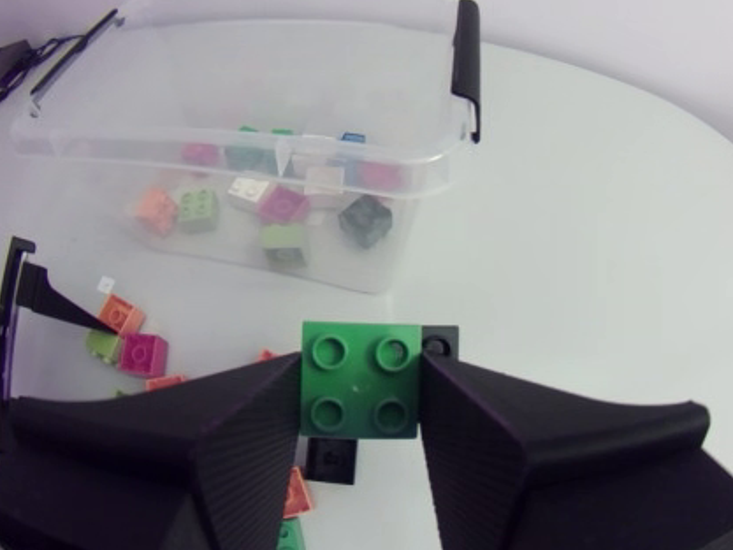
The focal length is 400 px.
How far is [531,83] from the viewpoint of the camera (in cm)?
42.7

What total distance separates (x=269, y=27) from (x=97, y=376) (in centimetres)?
32.2

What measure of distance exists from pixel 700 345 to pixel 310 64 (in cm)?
43.1

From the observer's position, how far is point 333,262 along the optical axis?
26.6 centimetres

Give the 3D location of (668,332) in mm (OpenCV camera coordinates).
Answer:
(271, 56, 282)

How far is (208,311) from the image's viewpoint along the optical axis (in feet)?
0.995

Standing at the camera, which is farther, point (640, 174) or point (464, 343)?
point (640, 174)

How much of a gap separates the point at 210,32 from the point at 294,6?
0.082 m

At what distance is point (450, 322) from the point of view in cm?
29.6

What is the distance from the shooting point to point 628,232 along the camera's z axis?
32.8 centimetres

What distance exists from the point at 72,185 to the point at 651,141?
711 mm

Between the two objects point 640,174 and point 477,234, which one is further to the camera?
point 640,174

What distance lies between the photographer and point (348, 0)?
0.238m

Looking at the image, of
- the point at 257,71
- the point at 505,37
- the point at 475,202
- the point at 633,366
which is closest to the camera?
the point at 633,366

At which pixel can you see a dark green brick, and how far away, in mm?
[359,378], 101 mm

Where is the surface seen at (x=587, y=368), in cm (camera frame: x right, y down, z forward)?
(17.3, 7.5, 27.4)

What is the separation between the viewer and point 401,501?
0.239 m

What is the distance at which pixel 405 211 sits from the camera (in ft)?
0.609
